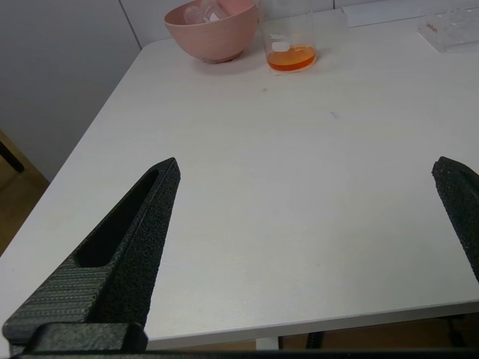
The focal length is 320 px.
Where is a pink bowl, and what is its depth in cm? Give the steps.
Pixel: (214, 41)
Opposite edges: (169, 31), (255, 31)
Span in the image = 255 − 169 = 86 px
Real span ≈ 12.7 cm
Distance from the camera = focal length × real span / span in the image = 320 × 12.7 / 86 = 47.3 cm
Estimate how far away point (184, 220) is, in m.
0.29
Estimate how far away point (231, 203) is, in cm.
29.4
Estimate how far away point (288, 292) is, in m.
0.23
